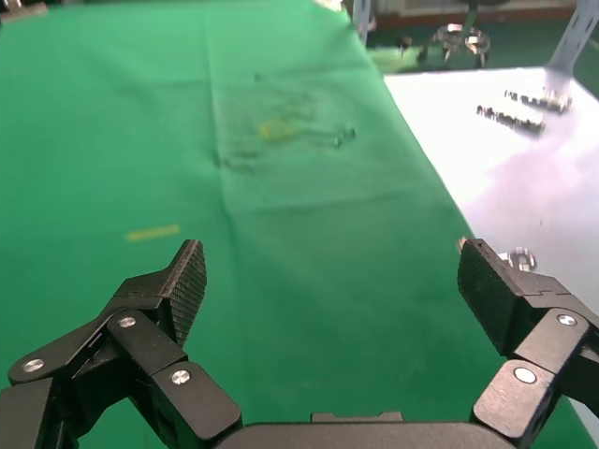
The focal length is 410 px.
Along the viewing direction, how far away is the spot at pixel (7, 161)? (Unit: metres)
About 0.467 meters.

What's the camera depth reading for the spot at pixel (270, 182)? (Unit: metres)
About 0.454 meters.

Am I right that the spot at pixel (588, 369) is closer to the camera than the spot at pixel (332, 300), or not? True or false?
True.

Camera-to-spot at pixel (430, 104) range? (Unit: metres)
About 0.709 meters.

how about the spot at pixel (598, 166), is it farther than 0.3 meters from the camera
True or false?
True.

